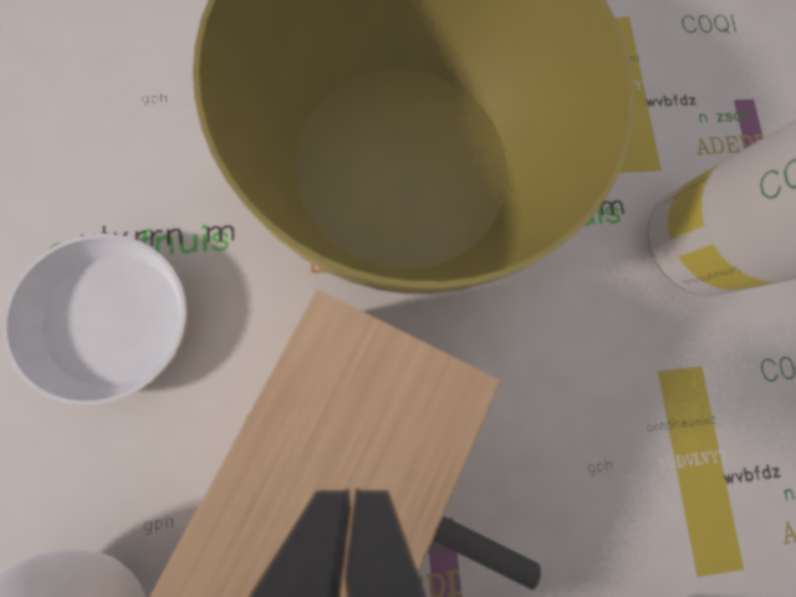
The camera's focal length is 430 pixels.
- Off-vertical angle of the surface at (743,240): 0 degrees
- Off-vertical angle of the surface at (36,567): 11 degrees
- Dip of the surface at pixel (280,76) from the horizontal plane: 68 degrees
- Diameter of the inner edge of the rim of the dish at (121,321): 6.2 centimeters
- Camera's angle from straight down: 11 degrees
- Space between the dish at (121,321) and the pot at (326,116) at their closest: 4.5 centimeters
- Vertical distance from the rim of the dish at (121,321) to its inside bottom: 1.1 centimeters
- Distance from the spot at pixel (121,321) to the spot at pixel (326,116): 12.3 centimeters
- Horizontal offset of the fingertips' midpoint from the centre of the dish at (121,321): 10.8 centimeters
